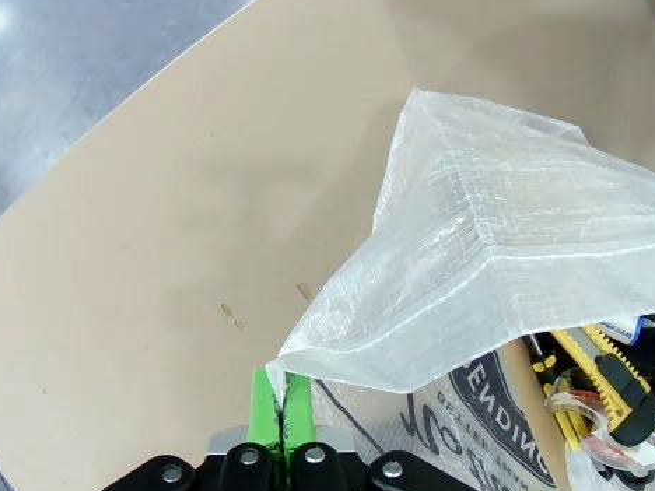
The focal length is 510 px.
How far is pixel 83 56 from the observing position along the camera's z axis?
1216mm

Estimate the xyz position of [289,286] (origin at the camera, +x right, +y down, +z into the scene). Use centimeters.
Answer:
(-2.6, 2.8, 34.9)

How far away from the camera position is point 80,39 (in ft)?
3.966

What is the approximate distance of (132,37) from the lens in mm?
1195

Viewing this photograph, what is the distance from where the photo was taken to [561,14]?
31.1 cm

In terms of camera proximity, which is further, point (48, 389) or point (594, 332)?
point (48, 389)

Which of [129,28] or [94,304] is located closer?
[94,304]

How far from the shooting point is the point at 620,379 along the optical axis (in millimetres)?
225

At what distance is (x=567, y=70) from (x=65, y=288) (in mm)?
411

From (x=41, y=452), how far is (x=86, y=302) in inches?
6.45

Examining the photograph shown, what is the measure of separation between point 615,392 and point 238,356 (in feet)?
0.824

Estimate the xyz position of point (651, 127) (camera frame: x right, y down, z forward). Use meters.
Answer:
(0.239, -0.085, 0.313)

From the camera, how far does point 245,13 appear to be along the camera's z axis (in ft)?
1.081

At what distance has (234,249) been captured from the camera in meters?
0.349

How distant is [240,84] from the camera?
0.336 meters

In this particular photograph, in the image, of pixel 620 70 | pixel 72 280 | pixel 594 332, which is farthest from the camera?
pixel 72 280

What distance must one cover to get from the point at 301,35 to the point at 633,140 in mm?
248

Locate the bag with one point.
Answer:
(518, 253)
